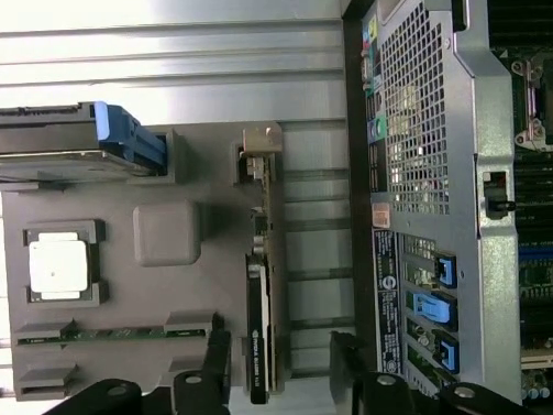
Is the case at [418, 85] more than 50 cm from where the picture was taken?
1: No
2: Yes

1: No

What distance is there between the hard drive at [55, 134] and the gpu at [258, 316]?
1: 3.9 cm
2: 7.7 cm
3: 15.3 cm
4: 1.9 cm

3: 15.3 cm

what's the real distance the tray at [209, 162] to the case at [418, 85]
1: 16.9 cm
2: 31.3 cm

1: 16.9 cm

